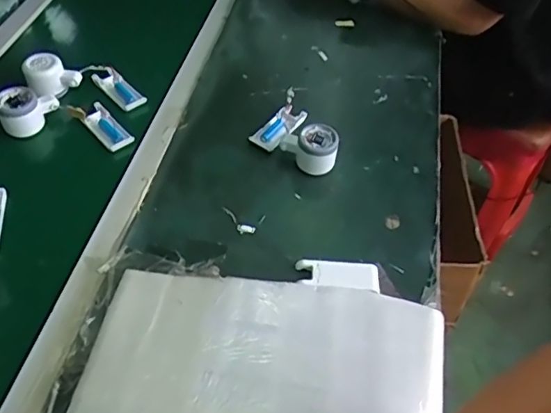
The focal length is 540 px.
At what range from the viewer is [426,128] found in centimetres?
83.1

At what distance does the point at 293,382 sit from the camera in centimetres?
58.0

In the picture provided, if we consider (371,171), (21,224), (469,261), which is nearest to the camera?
(21,224)

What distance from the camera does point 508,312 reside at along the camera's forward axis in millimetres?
1534

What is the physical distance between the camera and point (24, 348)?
58.7 cm

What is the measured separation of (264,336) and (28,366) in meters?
0.255

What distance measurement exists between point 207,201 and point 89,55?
4.044 feet

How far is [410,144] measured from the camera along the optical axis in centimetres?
82.1

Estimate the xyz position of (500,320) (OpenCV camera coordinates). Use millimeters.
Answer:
(642, 326, 1528)

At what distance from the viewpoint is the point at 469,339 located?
1.416m

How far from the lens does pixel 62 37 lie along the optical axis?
1705 mm

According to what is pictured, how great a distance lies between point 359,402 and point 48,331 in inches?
13.80

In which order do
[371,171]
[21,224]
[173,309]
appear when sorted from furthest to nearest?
[371,171], [21,224], [173,309]

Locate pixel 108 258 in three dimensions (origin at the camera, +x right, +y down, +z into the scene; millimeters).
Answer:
(-205, 64, 659)

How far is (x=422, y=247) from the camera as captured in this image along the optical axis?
70.5cm

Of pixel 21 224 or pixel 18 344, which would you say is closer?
pixel 18 344

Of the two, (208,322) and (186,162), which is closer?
(208,322)

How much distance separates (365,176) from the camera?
783 millimetres

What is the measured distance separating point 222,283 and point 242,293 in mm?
27

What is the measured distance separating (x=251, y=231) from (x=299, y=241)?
0.065 meters

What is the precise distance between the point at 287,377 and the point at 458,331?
3.186 ft

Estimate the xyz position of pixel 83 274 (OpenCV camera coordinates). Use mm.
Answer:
(-230, 82, 642)

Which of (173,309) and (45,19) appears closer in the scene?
(173,309)
